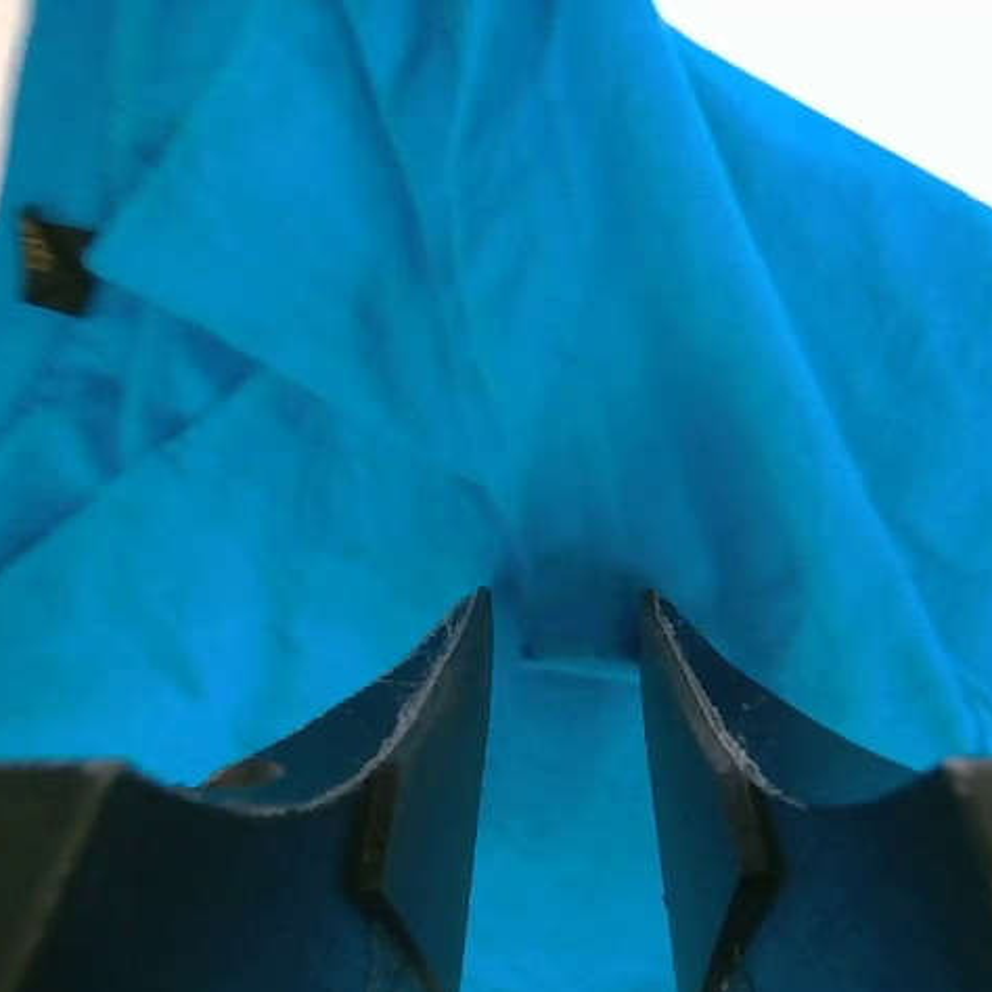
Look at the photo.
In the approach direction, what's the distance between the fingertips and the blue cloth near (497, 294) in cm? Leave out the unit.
4.7
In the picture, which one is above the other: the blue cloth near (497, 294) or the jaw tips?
the blue cloth near (497, 294)
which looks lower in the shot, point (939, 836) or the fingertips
point (939, 836)
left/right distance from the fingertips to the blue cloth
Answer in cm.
left by 1.2
